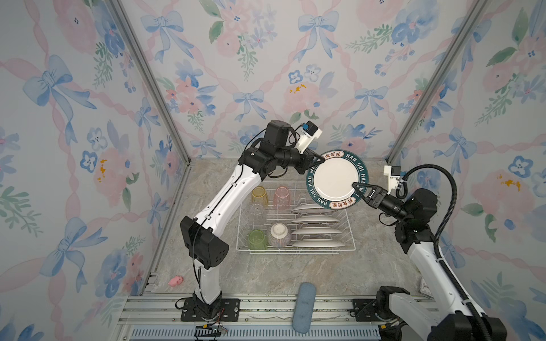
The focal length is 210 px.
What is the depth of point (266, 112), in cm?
103.8
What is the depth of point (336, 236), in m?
0.924
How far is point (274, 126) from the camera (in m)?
0.548
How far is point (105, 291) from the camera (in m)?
0.671
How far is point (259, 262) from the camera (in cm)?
86.3
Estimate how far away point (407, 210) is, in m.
0.597
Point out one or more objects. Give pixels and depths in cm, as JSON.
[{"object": "pink small toy", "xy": [176, 279], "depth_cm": 81.0}, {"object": "pink translucent cup", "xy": [281, 201], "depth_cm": 95.9}, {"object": "clear glass cup", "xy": [256, 213], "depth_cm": 86.4}]
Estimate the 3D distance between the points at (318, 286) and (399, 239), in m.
0.371
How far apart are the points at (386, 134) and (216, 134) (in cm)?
91.6
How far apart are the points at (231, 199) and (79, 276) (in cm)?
48.9
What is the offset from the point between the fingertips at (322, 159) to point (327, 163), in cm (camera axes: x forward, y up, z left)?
0.1, -1.3, -1.6
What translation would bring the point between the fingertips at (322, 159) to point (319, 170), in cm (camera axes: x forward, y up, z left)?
0.0, -3.7, 1.1
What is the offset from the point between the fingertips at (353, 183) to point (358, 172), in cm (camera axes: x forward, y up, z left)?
-1.2, 3.7, -1.2
